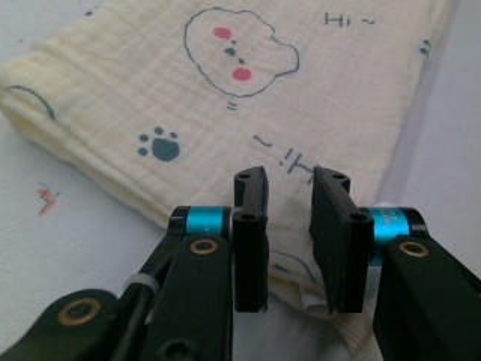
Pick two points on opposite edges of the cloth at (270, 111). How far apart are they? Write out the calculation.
Real size ≈ 14.2 cm
Opposite edges: (66, 26), (389, 160)
Size in the image = √((389 - 66)² + (160 - 26)²) = 350 px
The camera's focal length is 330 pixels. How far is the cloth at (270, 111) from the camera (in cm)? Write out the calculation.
Distance from the camera = focal length · real size / size in the image = 330 · 14.2 / 350 = 13.4 cm
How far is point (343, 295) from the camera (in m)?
0.07
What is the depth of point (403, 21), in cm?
18.3
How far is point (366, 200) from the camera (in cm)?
11.2
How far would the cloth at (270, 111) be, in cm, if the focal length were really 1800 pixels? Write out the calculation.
Distance from the camera = focal length · real size / size in the image = 1800 · 14.2 / 350 = 73.0 cm
